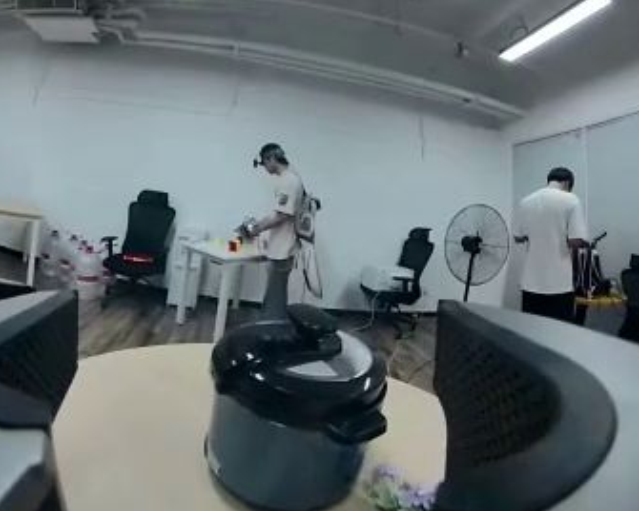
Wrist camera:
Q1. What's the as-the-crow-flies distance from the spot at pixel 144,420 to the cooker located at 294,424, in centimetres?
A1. My estimate is 34.9 cm.

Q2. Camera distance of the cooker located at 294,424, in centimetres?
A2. 33.9 cm or so.

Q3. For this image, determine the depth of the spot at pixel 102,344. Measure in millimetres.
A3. Looks like 1794 mm.

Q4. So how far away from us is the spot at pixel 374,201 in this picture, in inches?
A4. It's 138.6 in away.

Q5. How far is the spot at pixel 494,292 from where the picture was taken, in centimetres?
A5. Roughly 424.9 cm.

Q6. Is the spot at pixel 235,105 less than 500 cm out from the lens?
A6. yes

